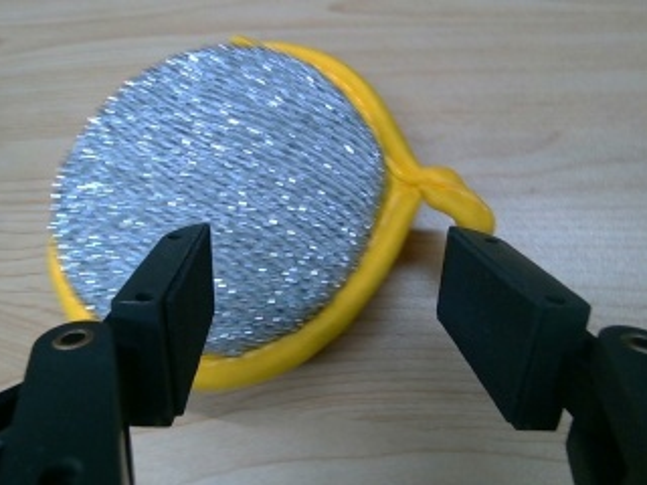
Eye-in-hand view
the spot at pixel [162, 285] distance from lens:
2.9 inches.
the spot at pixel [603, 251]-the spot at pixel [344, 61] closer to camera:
The spot at pixel [603, 251].
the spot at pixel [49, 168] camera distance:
7.1 inches.
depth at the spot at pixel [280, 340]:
5.0 inches.
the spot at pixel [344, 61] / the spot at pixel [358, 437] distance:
5.4 inches.
